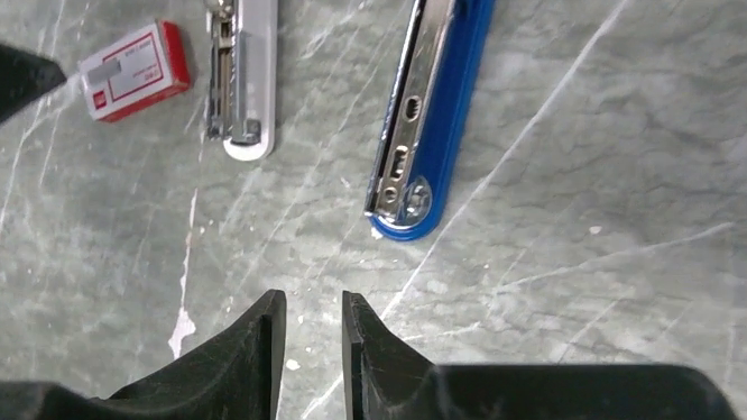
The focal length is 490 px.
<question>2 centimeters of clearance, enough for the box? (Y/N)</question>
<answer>N.</answer>
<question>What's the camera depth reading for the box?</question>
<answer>28 centimeters.</answer>
